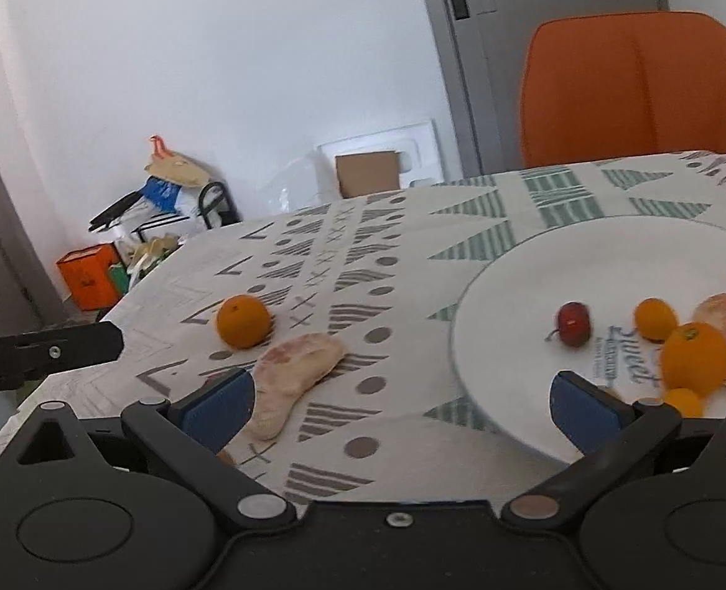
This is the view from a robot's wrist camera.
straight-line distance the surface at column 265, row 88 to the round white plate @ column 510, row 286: 1.673 m
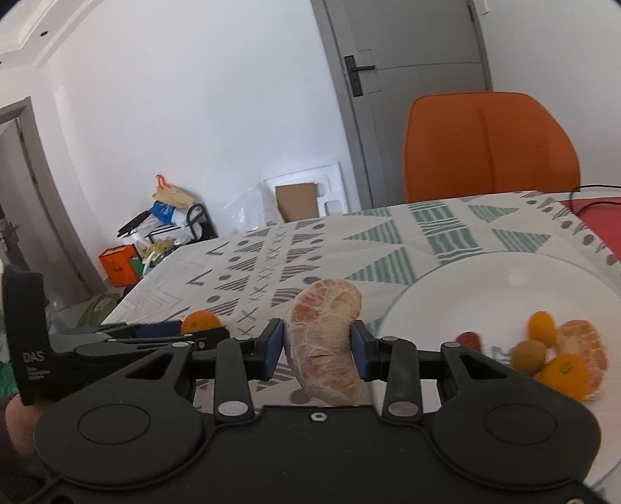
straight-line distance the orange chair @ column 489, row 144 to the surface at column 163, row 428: 0.761 m
